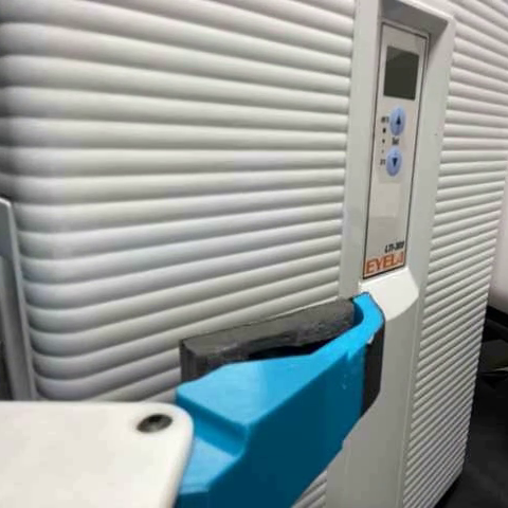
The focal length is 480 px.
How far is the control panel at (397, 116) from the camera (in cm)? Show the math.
Real span ~ 11.4 cm
Opposite edges: (383, 271), (405, 30)
Span in pixels = sqrt((405 - 383)**2 + (271 - 30)**2) = 242 px
Depth = focal length * real span / span in pixels = 480 * 11.4 / 242 = 22.6 cm
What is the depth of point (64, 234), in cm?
13.5
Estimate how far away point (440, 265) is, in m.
0.289
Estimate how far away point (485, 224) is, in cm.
32.8
